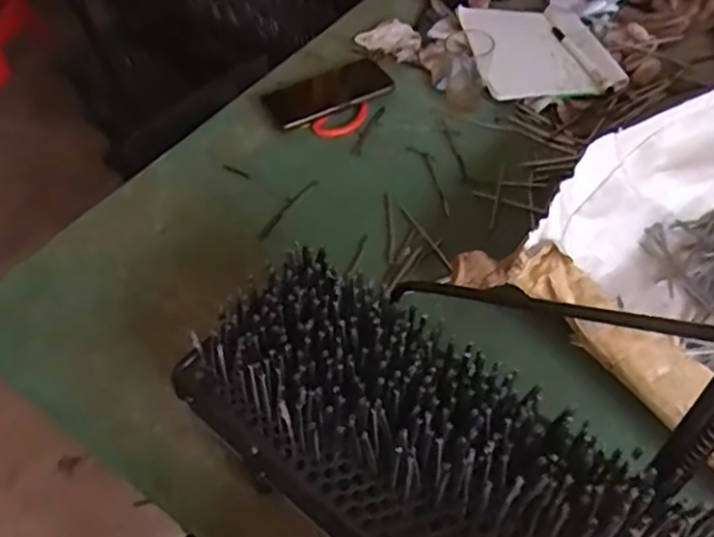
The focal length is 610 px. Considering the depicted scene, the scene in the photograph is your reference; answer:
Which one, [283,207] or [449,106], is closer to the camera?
[283,207]

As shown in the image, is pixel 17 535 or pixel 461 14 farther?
pixel 17 535

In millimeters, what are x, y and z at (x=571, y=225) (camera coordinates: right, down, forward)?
(207, -41, 592)

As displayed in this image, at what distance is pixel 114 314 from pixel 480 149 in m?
0.450

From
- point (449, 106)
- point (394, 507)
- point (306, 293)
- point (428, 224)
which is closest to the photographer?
point (394, 507)

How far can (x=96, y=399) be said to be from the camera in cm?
54.9

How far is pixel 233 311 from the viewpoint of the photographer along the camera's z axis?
1.468ft

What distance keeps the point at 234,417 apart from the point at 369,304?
0.431ft

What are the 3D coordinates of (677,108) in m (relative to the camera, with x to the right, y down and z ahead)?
(0.331, -0.165, 0.634)

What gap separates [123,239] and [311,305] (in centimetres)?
33.1

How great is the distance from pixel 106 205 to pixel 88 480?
0.684 m

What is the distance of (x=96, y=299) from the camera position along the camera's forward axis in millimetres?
639

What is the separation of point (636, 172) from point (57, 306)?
0.612m

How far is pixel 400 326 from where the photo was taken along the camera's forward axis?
41.8cm

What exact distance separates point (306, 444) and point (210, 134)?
1.527 ft

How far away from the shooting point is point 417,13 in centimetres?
94.3

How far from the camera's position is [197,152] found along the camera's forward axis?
2.399 ft

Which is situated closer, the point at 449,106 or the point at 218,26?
the point at 449,106

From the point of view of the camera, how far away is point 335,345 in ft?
1.348

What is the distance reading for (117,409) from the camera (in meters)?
0.540

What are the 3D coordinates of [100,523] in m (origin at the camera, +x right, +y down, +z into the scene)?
(-0.455, 0.454, 1.093)

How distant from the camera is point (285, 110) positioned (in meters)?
0.755

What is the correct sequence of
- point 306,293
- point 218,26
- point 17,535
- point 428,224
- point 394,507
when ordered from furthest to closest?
point 218,26 → point 17,535 → point 428,224 → point 306,293 → point 394,507
